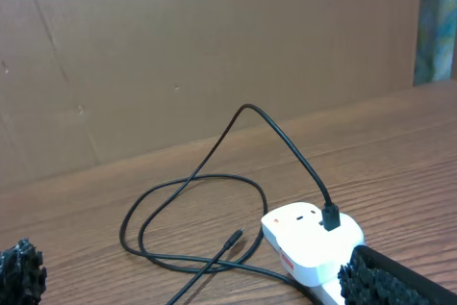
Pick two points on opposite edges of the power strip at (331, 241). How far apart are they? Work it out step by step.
Physical size ≈ 7.2 cm
Endpoints: (295, 279), (352, 219)
Size in pixels = √((352 - 295)² + (279 - 219)²) = 83 px
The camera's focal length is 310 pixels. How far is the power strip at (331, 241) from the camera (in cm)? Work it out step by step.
Depth = focal length × physical size / size in pixels = 310 × 7.2 / 83 = 26.9 cm
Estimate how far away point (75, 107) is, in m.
0.601
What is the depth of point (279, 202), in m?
0.405
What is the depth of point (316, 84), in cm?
62.3
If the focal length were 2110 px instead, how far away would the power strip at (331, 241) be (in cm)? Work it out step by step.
Depth = focal length × physical size / size in pixels = 2110 × 7.2 / 83 = 183.0 cm
